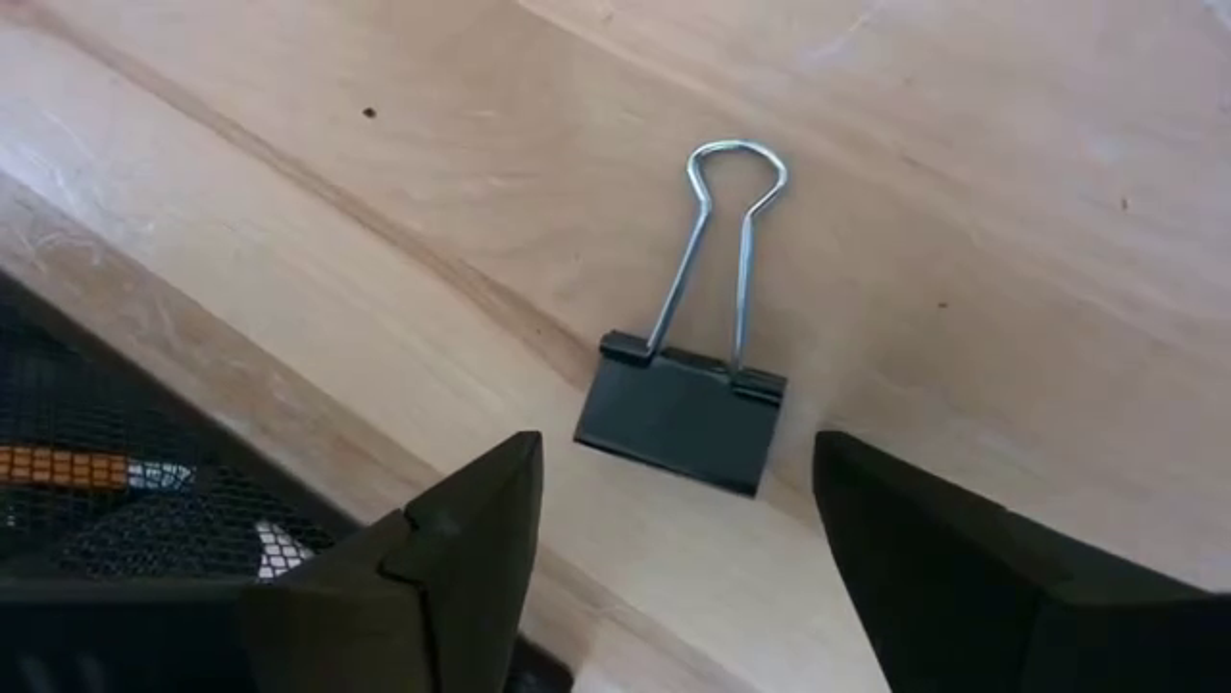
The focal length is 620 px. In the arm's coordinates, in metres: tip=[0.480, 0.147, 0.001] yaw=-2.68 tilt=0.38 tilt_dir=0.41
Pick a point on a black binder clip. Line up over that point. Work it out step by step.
Black binder clip: at (681, 407)
Where the gripper would land: (678, 455)
Offset right in the image ≈ 0.000 m
Offset up in the image ≈ 0.010 m
Image right, in the arm's axes = (cos(yaw), sin(yaw)) = (cos(-2.68), sin(-2.68)) = (-0.895, -0.445)
Image up, in the arm's axes = (-sin(yaw), cos(yaw)) = (0.445, -0.895)
Move = offset right * image right + offset up * image up = 0.000 * (-0.895, -0.445) + 0.010 * (0.445, -0.895) = (0.004, -0.009) m
Goal = tip + move = (0.480, 0.147) + (0.004, -0.009) = (0.484, 0.138) m
Distance to move = sqrt(0.004^2 + (-0.009)^2) = 0.010 m
Lined up to begin with (within 0.02 m)? 0.010 < 0.02, so yes
